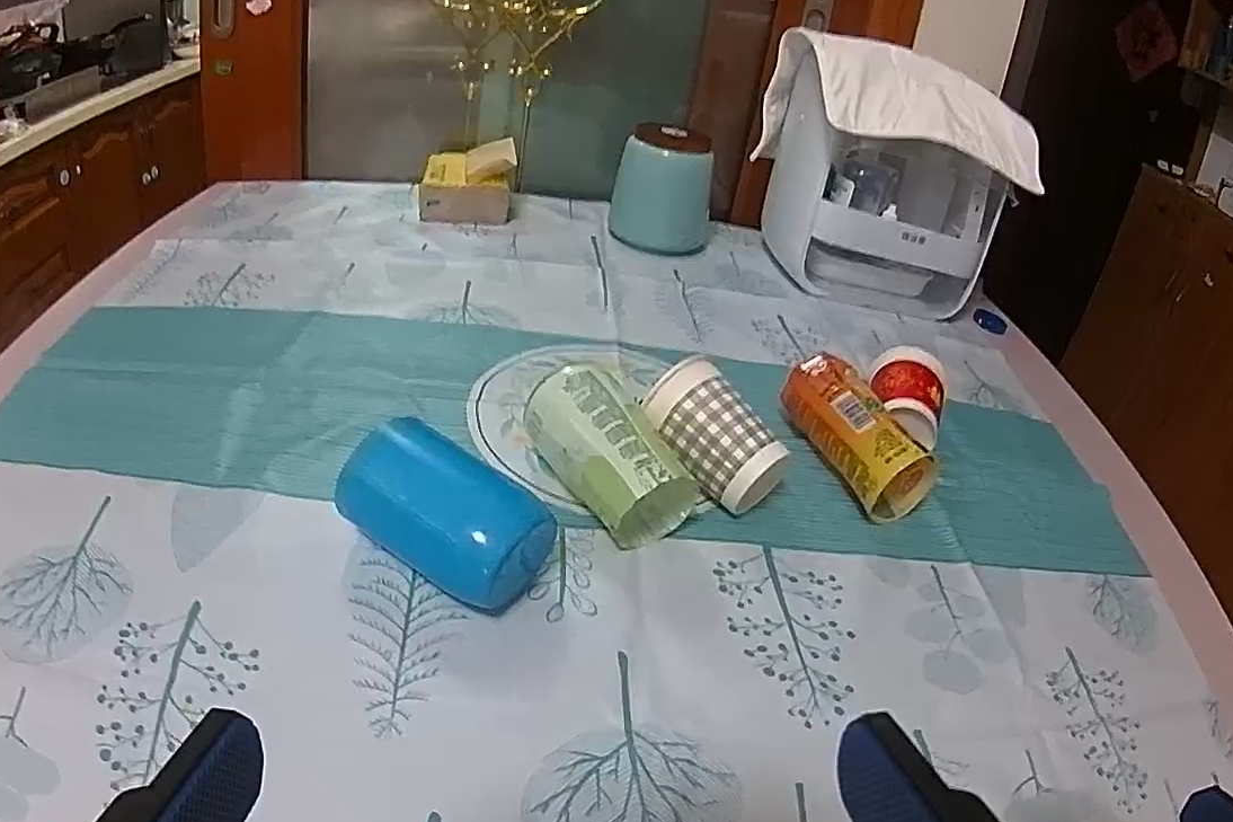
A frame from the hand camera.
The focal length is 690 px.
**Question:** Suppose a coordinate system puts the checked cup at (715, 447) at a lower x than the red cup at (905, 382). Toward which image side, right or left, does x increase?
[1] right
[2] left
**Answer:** [1]

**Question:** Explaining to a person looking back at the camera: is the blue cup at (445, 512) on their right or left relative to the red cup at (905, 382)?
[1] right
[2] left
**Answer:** [1]

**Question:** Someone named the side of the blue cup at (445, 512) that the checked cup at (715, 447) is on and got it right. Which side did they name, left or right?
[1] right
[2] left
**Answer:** [1]

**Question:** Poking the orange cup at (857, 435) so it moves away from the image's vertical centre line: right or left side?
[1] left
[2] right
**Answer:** [1]

